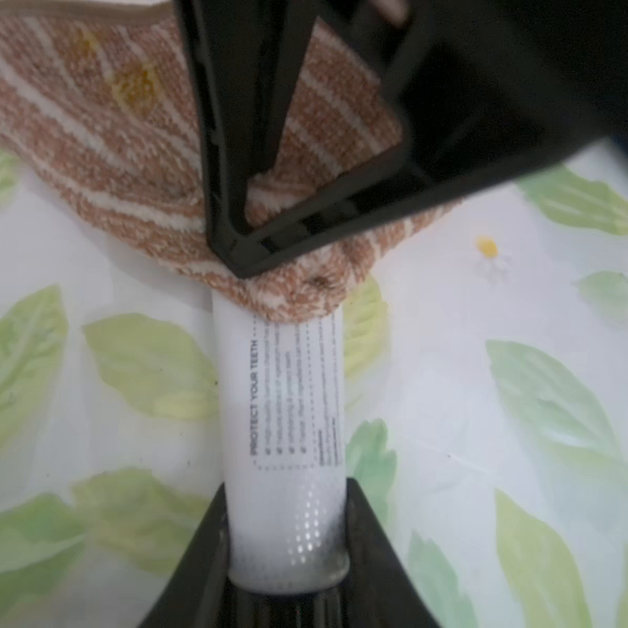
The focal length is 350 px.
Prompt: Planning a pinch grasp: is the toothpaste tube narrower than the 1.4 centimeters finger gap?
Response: nope

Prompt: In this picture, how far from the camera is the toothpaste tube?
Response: approx. 9.0 centimeters

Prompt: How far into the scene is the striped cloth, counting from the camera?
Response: approx. 10.0 centimeters

